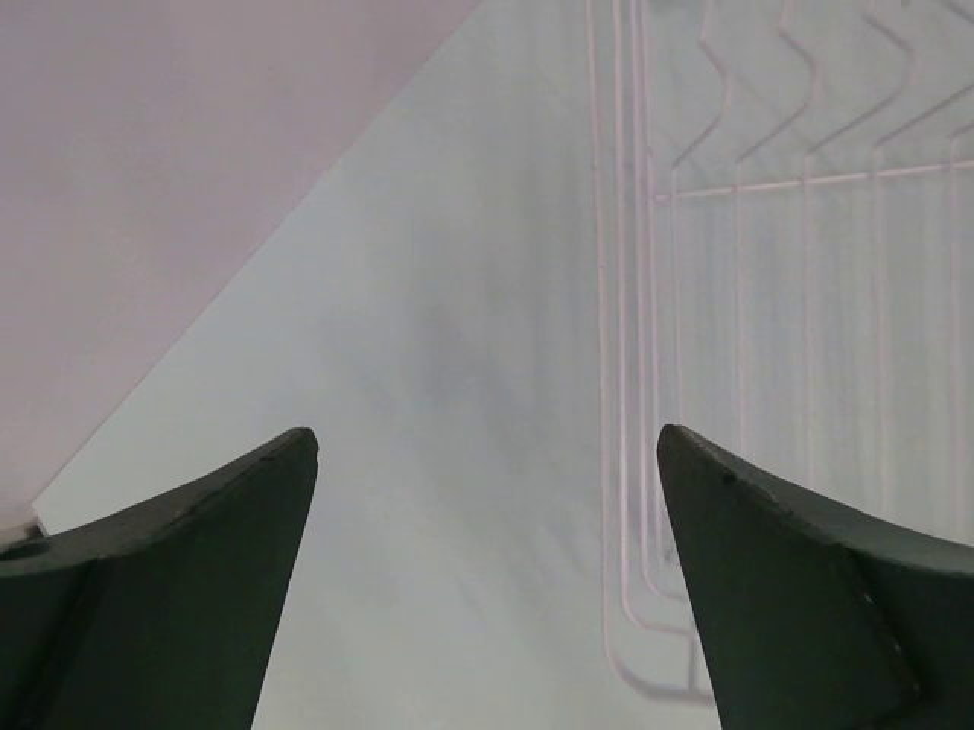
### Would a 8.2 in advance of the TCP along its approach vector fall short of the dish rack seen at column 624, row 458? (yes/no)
No.

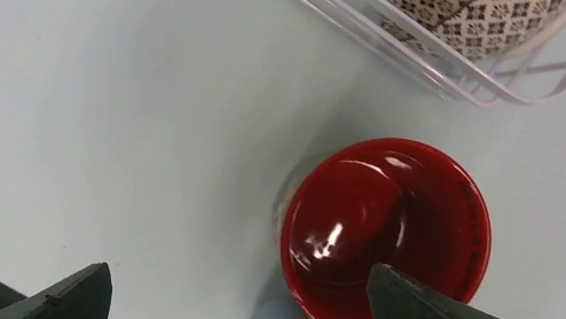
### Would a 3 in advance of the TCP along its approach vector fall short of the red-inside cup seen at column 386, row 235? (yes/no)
Yes.

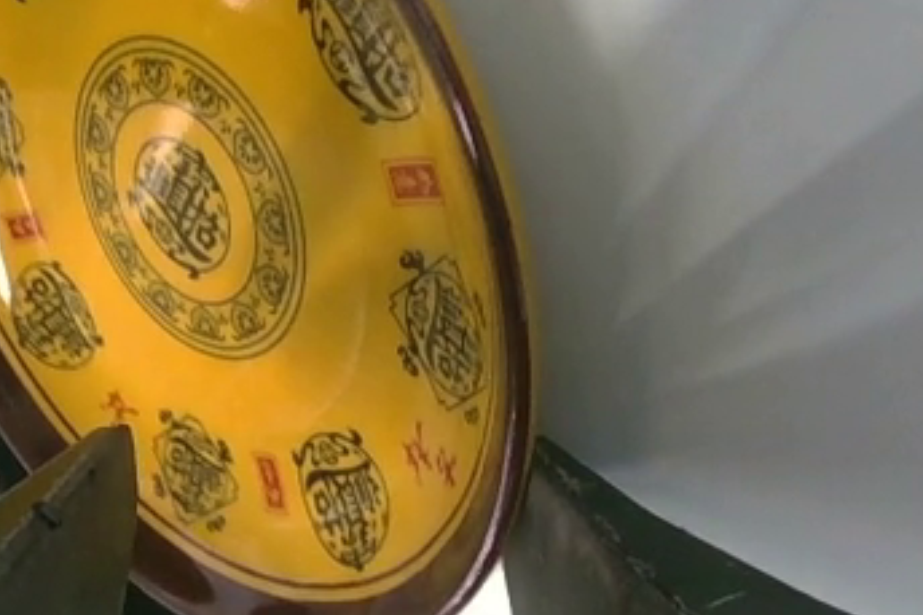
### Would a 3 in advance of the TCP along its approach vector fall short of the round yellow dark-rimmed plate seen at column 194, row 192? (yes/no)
No.

